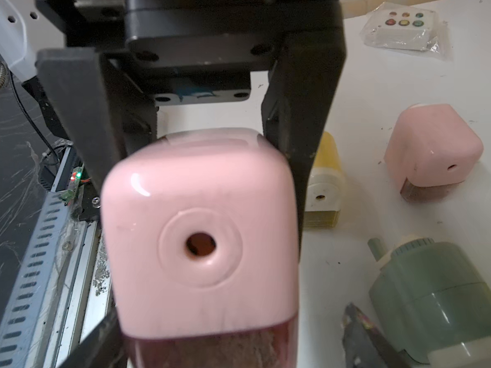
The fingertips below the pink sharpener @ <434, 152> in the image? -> yes
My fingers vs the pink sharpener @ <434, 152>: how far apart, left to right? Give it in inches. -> right by 7 inches
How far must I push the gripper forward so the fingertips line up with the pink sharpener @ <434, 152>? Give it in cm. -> ~18 centimetres
